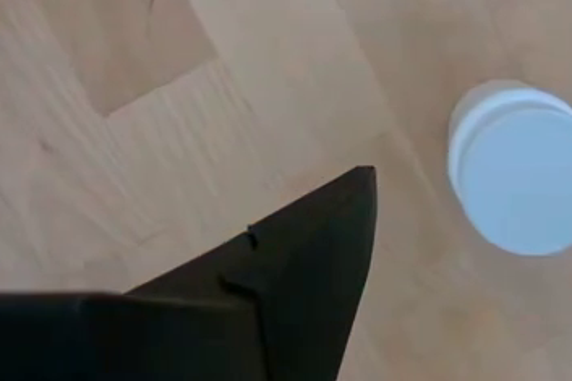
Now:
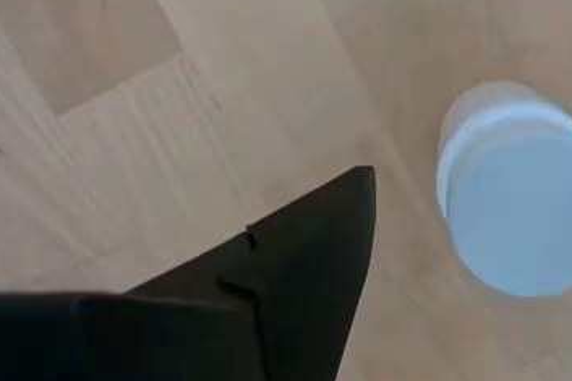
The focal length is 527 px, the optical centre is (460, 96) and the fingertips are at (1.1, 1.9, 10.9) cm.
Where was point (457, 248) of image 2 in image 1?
[470, 226]
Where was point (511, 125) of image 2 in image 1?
[511, 110]
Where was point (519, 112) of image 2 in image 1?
[518, 98]
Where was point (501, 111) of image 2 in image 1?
[501, 98]
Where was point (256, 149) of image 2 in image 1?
[283, 146]
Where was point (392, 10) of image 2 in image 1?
[405, 17]
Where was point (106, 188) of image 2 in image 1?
[145, 183]
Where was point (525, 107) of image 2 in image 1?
[524, 94]
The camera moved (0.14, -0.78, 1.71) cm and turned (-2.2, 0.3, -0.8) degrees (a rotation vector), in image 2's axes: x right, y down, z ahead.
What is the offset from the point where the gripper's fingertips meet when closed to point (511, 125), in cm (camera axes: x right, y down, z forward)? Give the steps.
In image 1: (511, 110)
Lens distortion: small
Corrected for the turn = (511, 110) rotated by (2.2, -0.3, 0.8) degrees = (508, 90)
Parallax in y = 90 − 125 = -35 px
Pixels from centre = 90 − 96 = -6 px
Depth = (focal length × move down − pixels from centre × move ahead) / parallax = (527 × (-0.78) − (-6) × 1.71) / (-35) = (-411.06 − (-10.26)) / (-35) = -400.8 / (-35) = 11.5 cm
Right of the camera = (x − centre x) × depth / focal length = (511 − 460) × 11.5 / 527 = 1.1 cm
Down from the camera = (y − centre y) × depth / focal length = (125 − 96) × 11.5 / 527 = 0.6 cm
Offset = (right, down, depth) − fingertips = (1.1, 0.6, 11.5) − (1.1, 1.9, 10.9) = (0.0, -1.3, 0.6) cm
Between the fingers? maybe
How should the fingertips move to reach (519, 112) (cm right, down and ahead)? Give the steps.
In image 1: (518, 98)
Lens distortion: small
Corrected for the turn = (518, 98) rotated by (2.2, -0.3, 0.8) degrees = (515, 79)
Parallax in y = 79 − 112 = -33 px
Pixels from centre = 79 − 96 = -17 px
Depth = (focal length × move down − pixels from centre × move ahead) / parallax = (527 × (-0.78) − (-17) × 1.71) / (-33) = (-411.06 − (-29.07)) / (-33) = -381.99 / (-33) = 11.6 cm
Right of the camera = (x − centre x) × depth / focal length = (519 − 460) × 11.6 / 527 = 1.3 cm
Down from the camera = (y − centre y) × depth / focal length = (112 − 96) × 11.6 / 527 = 0.4 cm
Offset = (right, down, depth) − fingertips = (1.3, 0.4, 11.6) − (1.1, 1.9, 10.9) = (0.2, -1.5, 0.7) cm
Between the fingers? maybe
